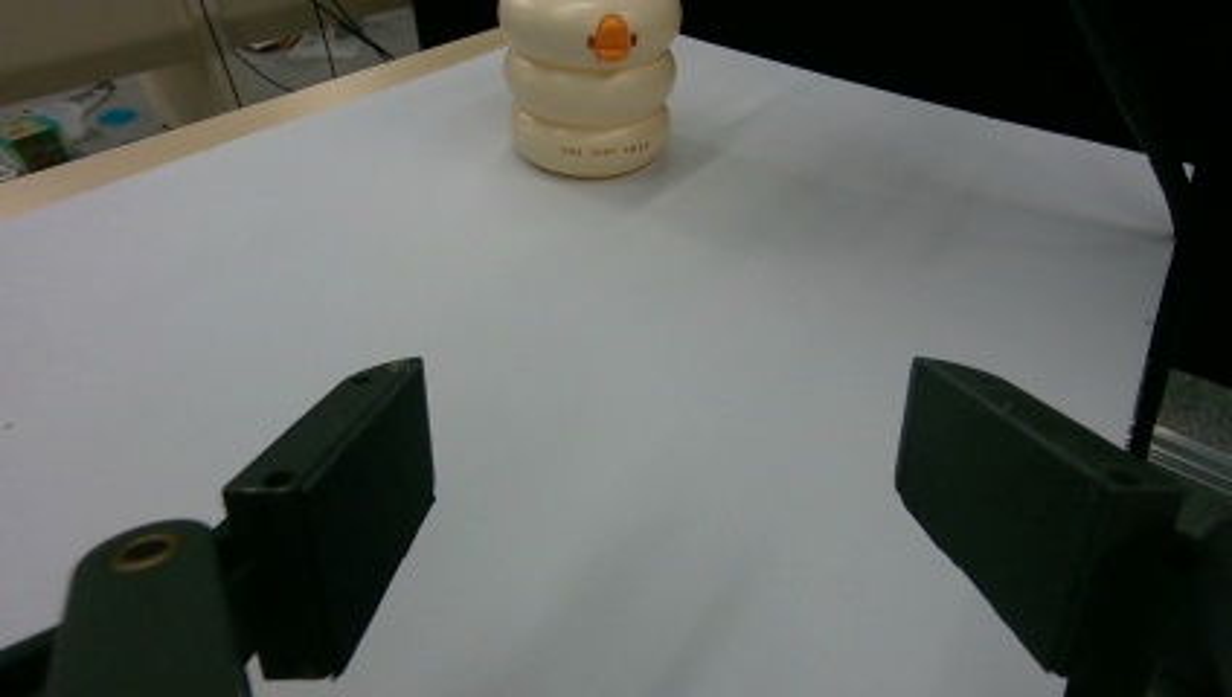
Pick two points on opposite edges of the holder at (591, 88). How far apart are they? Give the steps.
Physical size: about 9.4 cm
Edge pixels: (509, 90), (672, 90)
Apparent size = 672 - 509 = 163 px
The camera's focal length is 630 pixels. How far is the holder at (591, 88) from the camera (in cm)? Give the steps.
Distance = focal length * physical size / apparent size = 630 * 9.4 / 163 = 36.3 cm
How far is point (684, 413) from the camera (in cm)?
25.4
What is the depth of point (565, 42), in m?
0.327
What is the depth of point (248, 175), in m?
0.377
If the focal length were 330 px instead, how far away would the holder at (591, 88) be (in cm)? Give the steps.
Distance = focal length * physical size / apparent size = 330 * 9.4 / 163 = 19.0 cm
